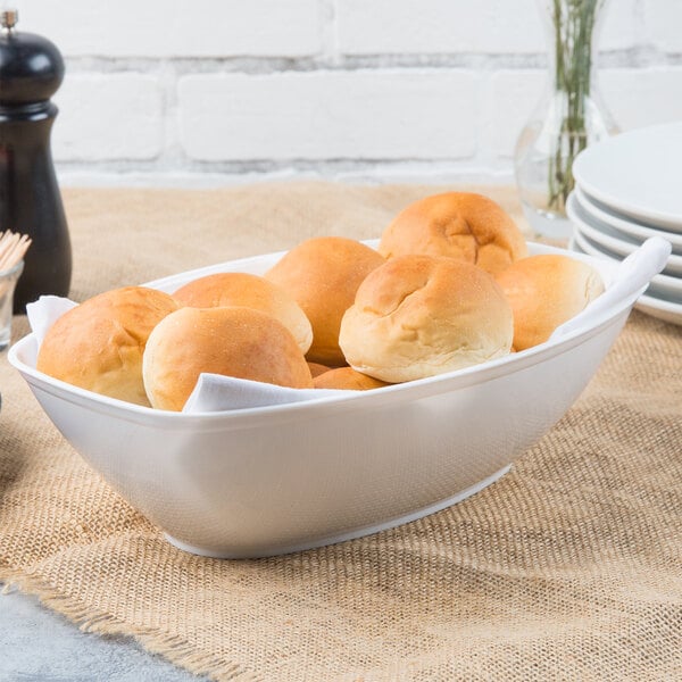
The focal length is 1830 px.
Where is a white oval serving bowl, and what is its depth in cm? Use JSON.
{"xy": [332, 438], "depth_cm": 82.5}
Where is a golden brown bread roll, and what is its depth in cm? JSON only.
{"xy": [426, 319], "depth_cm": 84.8}
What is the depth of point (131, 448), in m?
0.830
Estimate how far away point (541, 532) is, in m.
0.921
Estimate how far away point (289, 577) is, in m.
0.872
